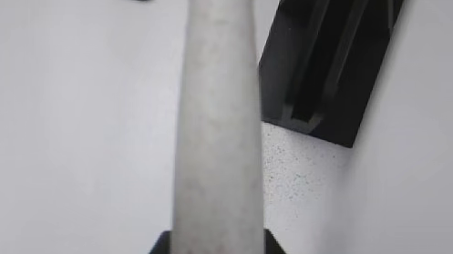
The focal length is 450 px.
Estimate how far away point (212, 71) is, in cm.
8.7
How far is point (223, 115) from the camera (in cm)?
8.6
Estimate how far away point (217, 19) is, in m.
0.089
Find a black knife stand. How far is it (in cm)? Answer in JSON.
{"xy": [329, 52], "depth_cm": 18.7}
